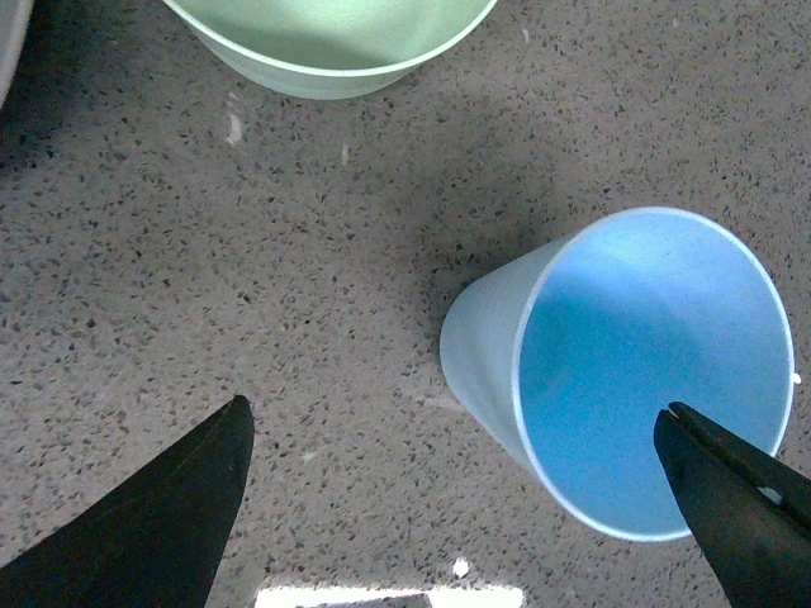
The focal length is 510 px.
**Question:** I want to point straight at the mint green bowl seen at (317,50). In my camera view, up or down?
**Answer:** up

**Question:** Say whether the mint green bowl seen at (317,50) is left of the gripper.
**Answer:** yes

**Question:** Project the fingertip-to-mint green bowl seen at (317,50) vector onto the approach axis: how long is it in cm?
**Answer:** 12.3 cm

